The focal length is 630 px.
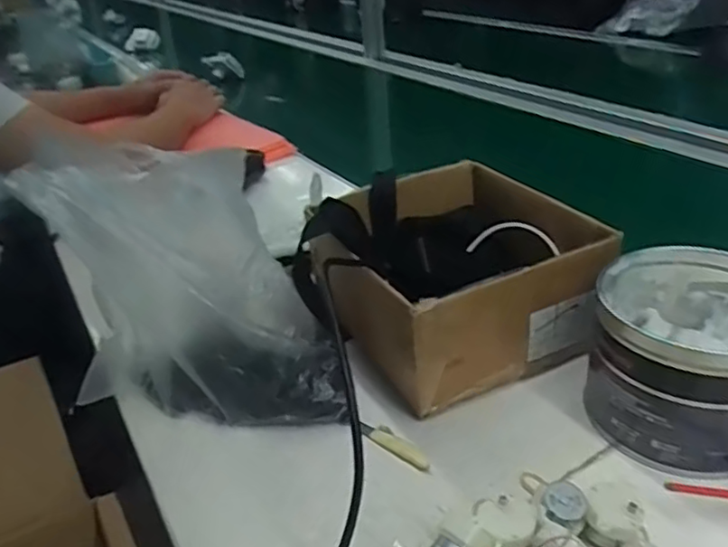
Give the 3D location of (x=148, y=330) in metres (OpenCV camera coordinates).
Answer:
(-0.177, 0.047, 0.517)

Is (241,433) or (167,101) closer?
(241,433)

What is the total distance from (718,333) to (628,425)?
0.343ft

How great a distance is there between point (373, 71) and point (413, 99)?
0.513ft

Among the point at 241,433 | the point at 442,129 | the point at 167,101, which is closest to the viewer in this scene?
the point at 241,433

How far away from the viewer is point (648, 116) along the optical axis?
3.260ft

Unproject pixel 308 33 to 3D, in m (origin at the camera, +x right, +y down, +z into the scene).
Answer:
(-0.201, -0.864, 2.266)

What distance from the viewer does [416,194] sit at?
61.8 centimetres

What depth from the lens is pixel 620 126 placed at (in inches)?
39.08

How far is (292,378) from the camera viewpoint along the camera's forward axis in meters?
0.480

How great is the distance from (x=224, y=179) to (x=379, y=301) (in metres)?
0.153

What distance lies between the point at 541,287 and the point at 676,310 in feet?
0.386

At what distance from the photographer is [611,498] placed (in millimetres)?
376

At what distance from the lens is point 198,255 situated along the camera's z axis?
0.493 meters

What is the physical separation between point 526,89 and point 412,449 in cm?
91.9

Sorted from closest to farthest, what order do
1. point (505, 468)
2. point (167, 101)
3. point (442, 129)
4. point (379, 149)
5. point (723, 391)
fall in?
point (723, 391) → point (505, 468) → point (167, 101) → point (442, 129) → point (379, 149)

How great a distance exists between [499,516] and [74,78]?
164.5 centimetres

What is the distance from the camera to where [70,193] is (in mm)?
485

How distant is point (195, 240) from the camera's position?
0.493m

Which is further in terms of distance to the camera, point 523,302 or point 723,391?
point 523,302

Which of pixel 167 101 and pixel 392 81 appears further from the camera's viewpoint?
pixel 392 81

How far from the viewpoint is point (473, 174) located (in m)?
0.634

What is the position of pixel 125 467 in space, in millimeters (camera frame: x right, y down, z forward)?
(-208, 169, 550)
